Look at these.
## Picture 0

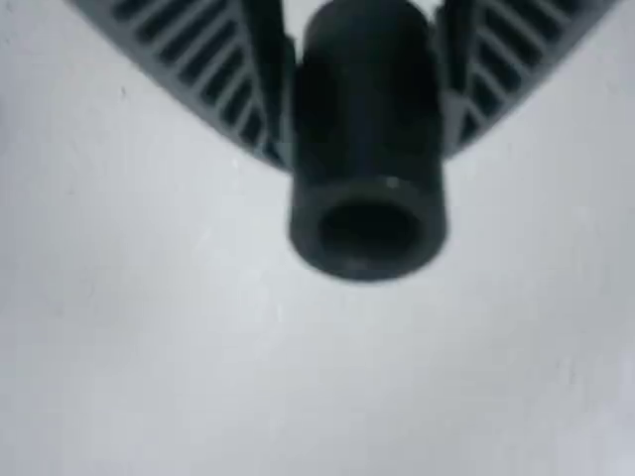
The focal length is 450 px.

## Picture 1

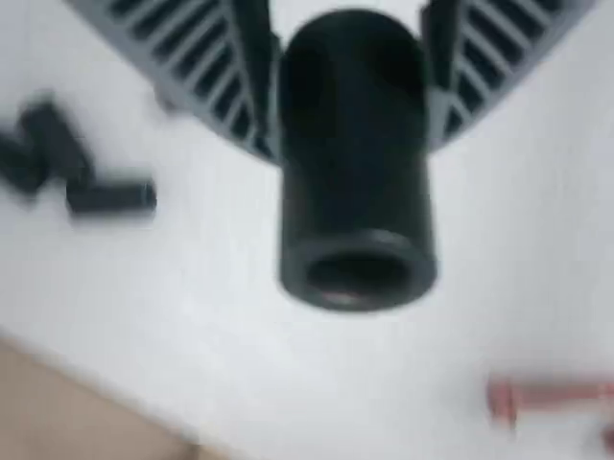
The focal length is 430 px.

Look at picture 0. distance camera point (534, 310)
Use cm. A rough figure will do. I'd estimate 29 cm.
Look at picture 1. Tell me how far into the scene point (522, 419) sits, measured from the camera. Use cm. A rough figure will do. Point (522, 419) sits about 31 cm away.
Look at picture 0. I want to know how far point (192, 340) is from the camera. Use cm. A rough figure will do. About 29 cm from the camera.
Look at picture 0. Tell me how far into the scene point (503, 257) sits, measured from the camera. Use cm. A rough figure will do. Around 29 cm.
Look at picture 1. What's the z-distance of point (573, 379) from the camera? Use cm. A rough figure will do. That's 31 cm.
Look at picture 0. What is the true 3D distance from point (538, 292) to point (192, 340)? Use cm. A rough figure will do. The distance is about 23 cm.
